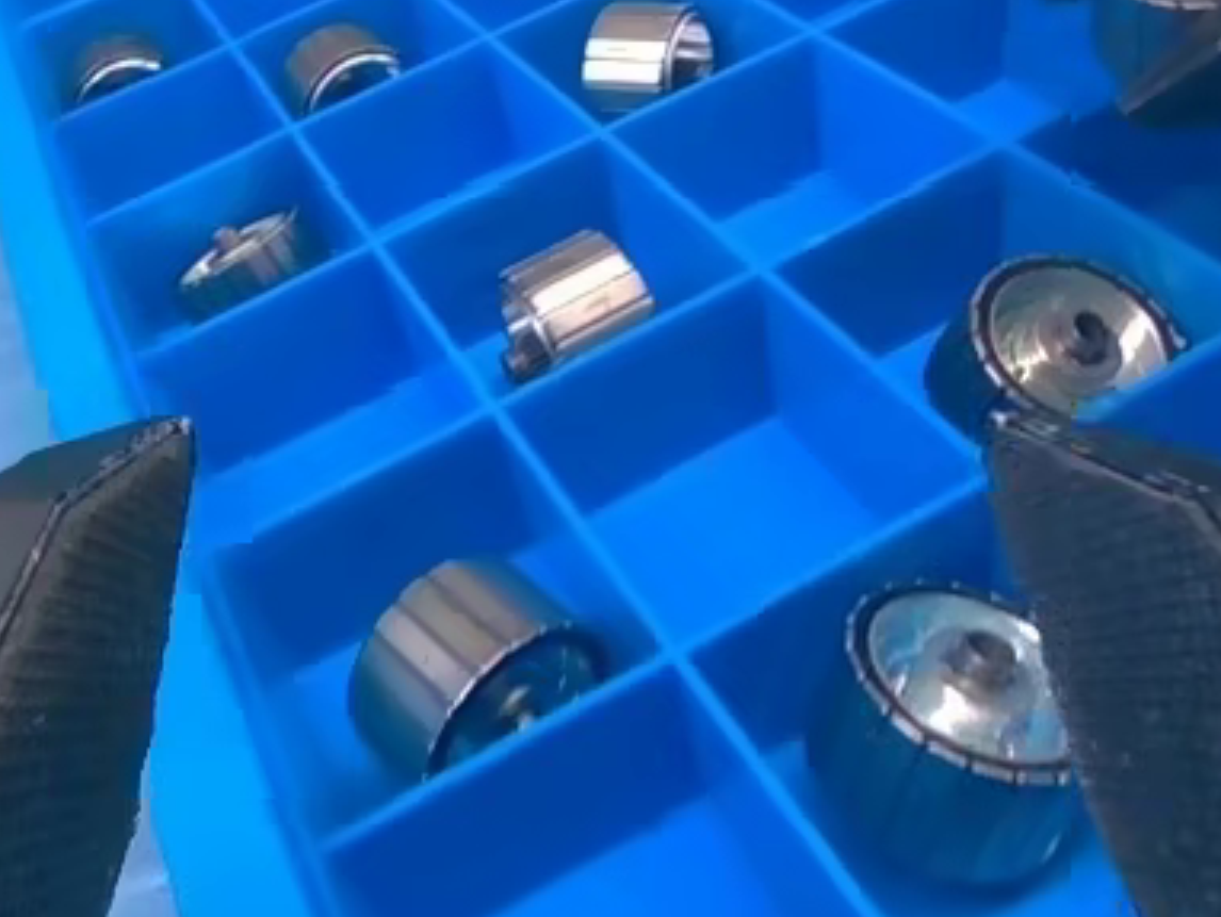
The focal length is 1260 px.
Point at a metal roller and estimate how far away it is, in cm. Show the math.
Pixel: (474, 656)
Endpoints: (357, 721), (551, 605)
Apparent size = sqrt((551 - 357)^2 + (721 - 605)^2) = 226 px
Actual size: about 3.3 cm
Depth = focal length * actual size / apparent size = 1260 * 3.3 / 226 = 18.4 cm
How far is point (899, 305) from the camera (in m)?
0.227
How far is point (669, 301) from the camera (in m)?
0.245
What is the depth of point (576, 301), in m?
0.221
